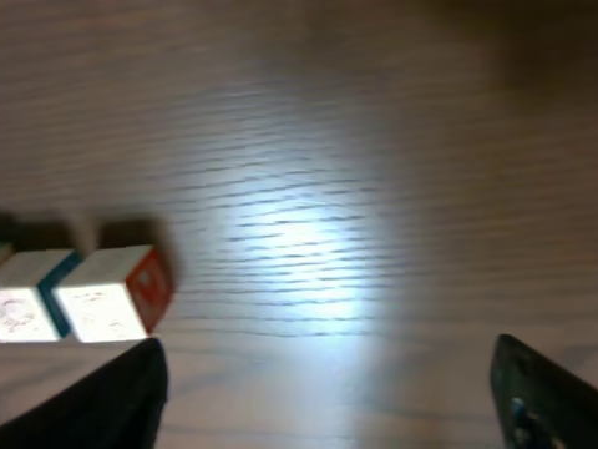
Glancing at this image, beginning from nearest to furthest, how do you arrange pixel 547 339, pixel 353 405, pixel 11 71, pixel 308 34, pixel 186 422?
1. pixel 308 34
2. pixel 11 71
3. pixel 547 339
4. pixel 353 405
5. pixel 186 422

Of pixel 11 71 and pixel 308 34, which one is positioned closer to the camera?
pixel 308 34

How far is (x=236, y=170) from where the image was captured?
16.5cm

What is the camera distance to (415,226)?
166 mm

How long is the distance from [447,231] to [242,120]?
3.70 inches

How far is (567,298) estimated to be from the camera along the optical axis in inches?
6.77

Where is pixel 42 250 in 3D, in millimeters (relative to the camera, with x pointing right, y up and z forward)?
(-120, -12, 196)

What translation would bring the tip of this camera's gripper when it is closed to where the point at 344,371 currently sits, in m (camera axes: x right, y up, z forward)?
(0.019, -0.041, 0.114)

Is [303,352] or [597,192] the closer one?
[597,192]

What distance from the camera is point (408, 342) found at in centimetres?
19.4

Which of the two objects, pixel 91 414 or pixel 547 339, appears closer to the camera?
pixel 91 414

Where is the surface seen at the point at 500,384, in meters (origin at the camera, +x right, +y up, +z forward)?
(0.043, -0.034, 0.084)

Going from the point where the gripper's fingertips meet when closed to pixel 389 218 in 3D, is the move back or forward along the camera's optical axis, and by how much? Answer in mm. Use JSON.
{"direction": "forward", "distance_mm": 71}

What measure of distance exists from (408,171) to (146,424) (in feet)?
0.392

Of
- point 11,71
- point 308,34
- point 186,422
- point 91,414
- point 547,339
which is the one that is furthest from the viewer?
point 186,422

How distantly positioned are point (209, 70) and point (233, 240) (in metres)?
0.070

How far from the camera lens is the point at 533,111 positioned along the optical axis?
0.457 ft

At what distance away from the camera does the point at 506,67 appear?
134mm

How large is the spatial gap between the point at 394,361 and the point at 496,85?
0.444ft

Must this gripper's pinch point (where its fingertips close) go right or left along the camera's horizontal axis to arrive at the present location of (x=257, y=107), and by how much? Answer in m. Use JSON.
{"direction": "left", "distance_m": 0.021}

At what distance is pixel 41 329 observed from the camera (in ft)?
0.580

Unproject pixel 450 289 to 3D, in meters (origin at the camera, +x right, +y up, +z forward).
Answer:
(0.068, -0.029, 0.178)

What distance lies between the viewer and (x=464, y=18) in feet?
0.425

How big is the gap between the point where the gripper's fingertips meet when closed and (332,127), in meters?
0.091

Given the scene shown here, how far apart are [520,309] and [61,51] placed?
216 mm

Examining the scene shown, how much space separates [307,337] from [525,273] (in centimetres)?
10.5

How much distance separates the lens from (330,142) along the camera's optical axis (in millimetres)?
155
